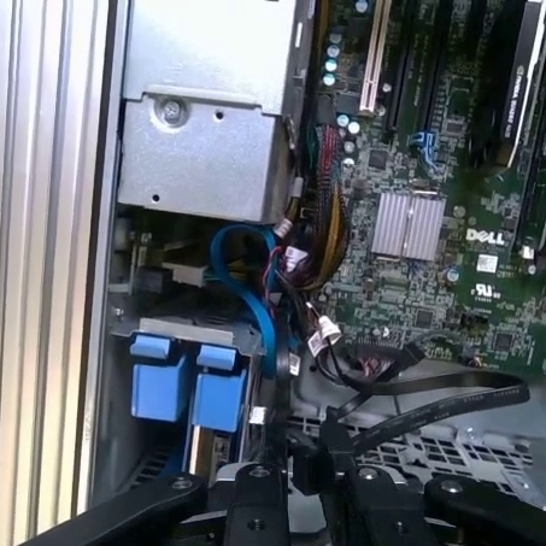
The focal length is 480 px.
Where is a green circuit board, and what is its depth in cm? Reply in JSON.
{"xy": [524, 316], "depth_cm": 33.5}
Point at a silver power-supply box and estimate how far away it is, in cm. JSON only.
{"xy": [217, 66], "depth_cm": 18.8}
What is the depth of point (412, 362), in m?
0.322
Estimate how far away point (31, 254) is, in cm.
37.9
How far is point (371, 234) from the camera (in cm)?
33.4
